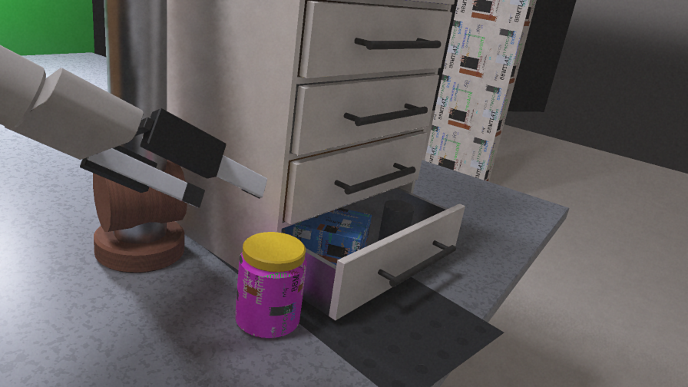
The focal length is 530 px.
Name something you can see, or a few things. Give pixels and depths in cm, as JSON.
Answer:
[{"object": "cylinder", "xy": [395, 217], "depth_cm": 87.7}, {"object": "jar", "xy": [270, 284], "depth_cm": 63.1}]

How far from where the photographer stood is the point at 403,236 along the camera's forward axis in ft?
2.53

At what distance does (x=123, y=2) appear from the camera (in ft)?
2.11

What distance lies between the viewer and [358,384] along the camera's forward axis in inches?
24.31

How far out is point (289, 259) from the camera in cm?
63.2

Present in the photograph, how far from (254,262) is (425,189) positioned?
0.67 metres

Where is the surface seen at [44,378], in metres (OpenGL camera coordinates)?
(-0.316, -0.196, -0.561)

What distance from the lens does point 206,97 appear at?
0.76 meters

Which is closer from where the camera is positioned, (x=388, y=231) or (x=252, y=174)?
(x=252, y=174)

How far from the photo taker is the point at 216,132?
767 millimetres

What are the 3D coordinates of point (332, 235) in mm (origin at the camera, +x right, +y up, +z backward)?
(-17, -62, -794)

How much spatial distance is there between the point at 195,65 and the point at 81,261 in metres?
0.33

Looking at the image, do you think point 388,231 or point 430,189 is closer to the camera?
point 388,231

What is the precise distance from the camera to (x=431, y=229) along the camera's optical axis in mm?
836

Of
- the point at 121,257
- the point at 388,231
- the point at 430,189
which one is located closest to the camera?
the point at 121,257

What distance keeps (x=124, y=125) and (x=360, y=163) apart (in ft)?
1.47

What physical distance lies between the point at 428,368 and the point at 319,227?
261 mm

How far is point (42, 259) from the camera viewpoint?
762mm
